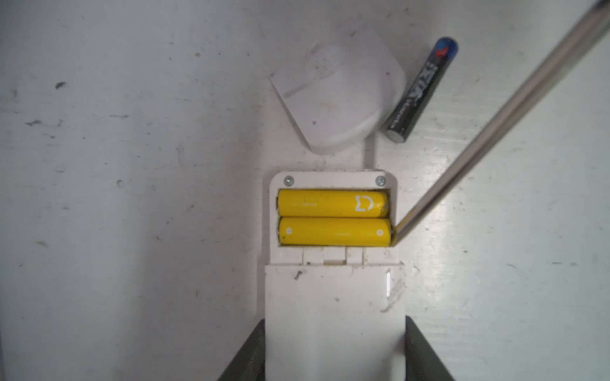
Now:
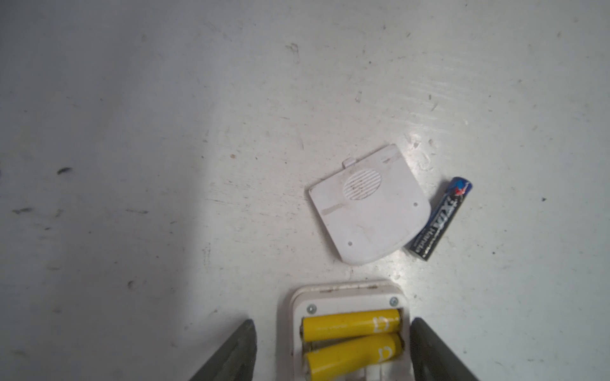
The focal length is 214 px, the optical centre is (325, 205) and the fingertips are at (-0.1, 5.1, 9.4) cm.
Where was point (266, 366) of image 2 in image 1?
[243, 260]
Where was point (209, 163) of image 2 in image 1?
[177, 63]
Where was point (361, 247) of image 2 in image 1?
[326, 125]
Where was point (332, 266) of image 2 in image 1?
[303, 158]
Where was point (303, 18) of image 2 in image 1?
out of view
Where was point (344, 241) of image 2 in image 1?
[308, 121]
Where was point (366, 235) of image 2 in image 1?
[331, 113]
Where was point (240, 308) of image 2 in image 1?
[214, 203]
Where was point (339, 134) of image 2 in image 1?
[302, 17]
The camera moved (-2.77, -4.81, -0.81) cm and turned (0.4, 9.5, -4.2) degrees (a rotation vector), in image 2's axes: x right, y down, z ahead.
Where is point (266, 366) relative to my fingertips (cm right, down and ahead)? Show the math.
Same point in image 1: (243, 260)
Lens distortion: small
With the camera's turn undone = (243, 260) rotated by (-0.4, -9.5, 4.2) degrees = (195, 258)
Parallax in y = 258 - 366 = -108 px
Pixels from centre = 258 - 205 = 53 px
Depth = (focal length * move down - pixels from centre * move ahead) / parallax = (214 * (-4.81) - 53 * (-0.81)) / (-108) = (-1029.34 - (-42.93)) / (-108) = -986.41 / (-108) = 9.1 cm
Right of the camera ~ -2.6 cm
Down from the camera ~ 6.4 cm
Offset = (right, down, depth) - fingertips = (-2.6, 6.4, 9.1) - (-0.1, 5.1, 9.4) = (-2.5, 1.3, -0.3) cm
Between the fingers? maybe
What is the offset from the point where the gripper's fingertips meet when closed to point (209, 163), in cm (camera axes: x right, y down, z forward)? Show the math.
Same point in image 1: (177, 63)
Lens distortion: small
With the camera's turn undone = (177, 63) rotated by (-0.4, -9.5, 4.2) degrees = (131, 32)
Parallax in y = 32 - 163 = -131 px
Pixels from centre = 32 - 205 = -173 px
Depth = (focal length * move down - pixels from centre * move ahead) / parallax = (214 * (-4.81) - (-173) * (-0.81)) / (-131) = (-1029.34 - 140.13) / (-131) = -1169.47 / (-131) = 8.9 cm
Right of the camera = (x - centre x) * depth / focal length = (209 - 325) * 8.9 / 214 = -4.8 cm
Down from the camera = (y - centre y) * depth / focal length = (163 - 205) * 8.9 / 214 = -1.7 cm
Offset = (right, down, depth) - fingertips = (-4.8, -1.7, 8.9) - (-0.1, 5.1, 9.4) = (-4.7, -6.8, -0.5) cm
Between the fingers? no
